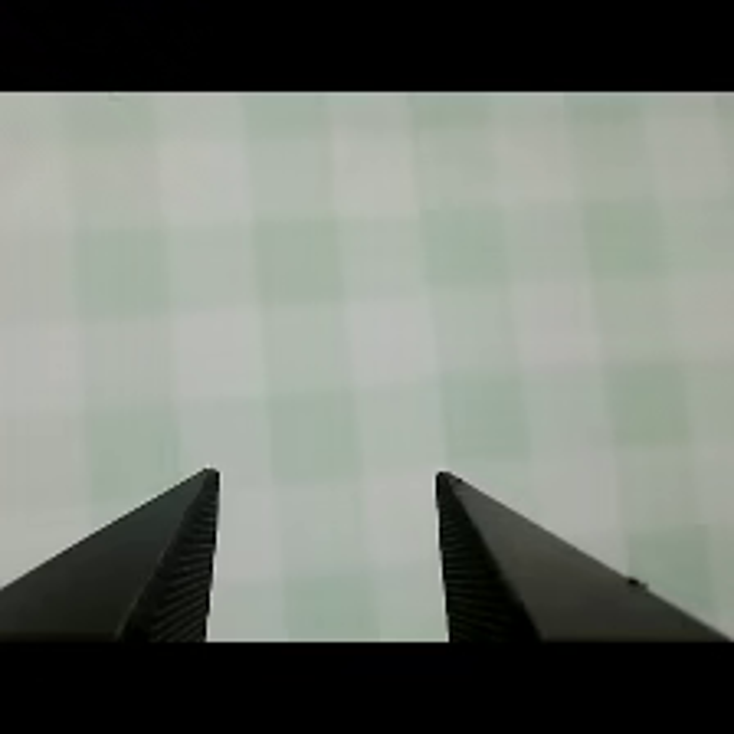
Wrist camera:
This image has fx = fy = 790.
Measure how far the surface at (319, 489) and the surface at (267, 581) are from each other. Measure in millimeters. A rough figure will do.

45 millimeters

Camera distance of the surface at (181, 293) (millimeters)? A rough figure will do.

348 millimeters

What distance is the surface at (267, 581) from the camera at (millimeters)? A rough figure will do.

337 millimeters

